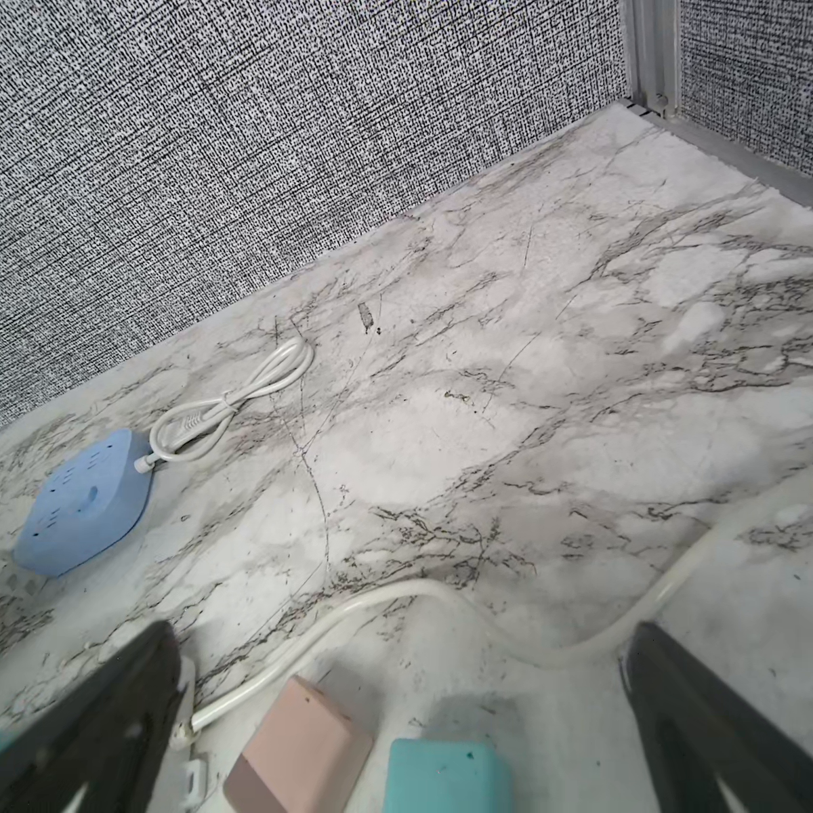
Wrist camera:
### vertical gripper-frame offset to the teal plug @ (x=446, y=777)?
down: 3.7 inches

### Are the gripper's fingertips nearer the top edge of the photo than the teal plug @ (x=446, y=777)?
yes

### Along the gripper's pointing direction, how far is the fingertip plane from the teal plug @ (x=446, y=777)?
around 0.9 inches

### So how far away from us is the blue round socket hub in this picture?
around 13.8 inches

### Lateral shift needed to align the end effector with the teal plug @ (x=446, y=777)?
right: 0.5 inches

